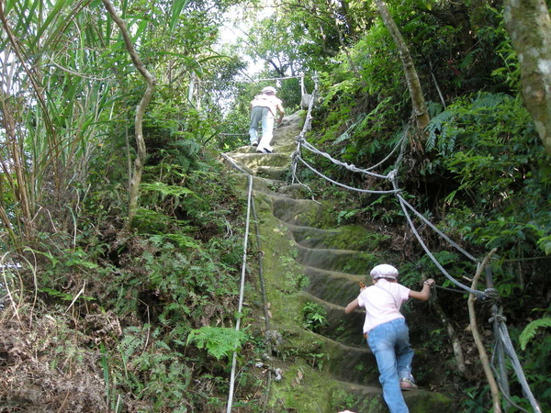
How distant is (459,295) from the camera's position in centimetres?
386

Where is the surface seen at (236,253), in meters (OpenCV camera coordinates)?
(-0.39, 0.47, 4.48)

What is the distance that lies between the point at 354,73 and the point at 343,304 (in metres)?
4.24

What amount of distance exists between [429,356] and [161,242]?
2.37 meters

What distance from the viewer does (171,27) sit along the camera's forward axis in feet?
12.0

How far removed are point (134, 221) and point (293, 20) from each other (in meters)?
7.60

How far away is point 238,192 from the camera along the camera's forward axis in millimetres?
5762

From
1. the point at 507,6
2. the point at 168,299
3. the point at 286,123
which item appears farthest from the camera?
the point at 286,123

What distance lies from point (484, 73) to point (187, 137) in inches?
125

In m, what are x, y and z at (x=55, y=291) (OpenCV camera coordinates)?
(-1.45, 0.56, 3.00)

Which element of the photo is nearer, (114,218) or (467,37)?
(114,218)

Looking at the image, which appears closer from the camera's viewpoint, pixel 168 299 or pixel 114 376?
pixel 114 376

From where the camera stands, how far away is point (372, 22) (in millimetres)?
8664

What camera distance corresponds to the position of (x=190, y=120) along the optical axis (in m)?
5.06

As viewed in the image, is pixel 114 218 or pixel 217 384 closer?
pixel 217 384

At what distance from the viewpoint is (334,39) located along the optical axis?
32.1ft

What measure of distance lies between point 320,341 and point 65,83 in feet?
9.41

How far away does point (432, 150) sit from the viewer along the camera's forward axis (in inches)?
184

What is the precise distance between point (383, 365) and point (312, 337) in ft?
2.51

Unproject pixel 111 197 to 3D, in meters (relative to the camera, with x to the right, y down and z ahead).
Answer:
(-1.43, -0.08, 3.96)

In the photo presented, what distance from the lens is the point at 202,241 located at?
15.2ft

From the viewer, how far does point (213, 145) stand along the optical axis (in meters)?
5.82

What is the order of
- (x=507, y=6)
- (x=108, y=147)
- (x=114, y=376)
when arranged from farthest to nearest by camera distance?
(x=108, y=147), (x=114, y=376), (x=507, y=6)
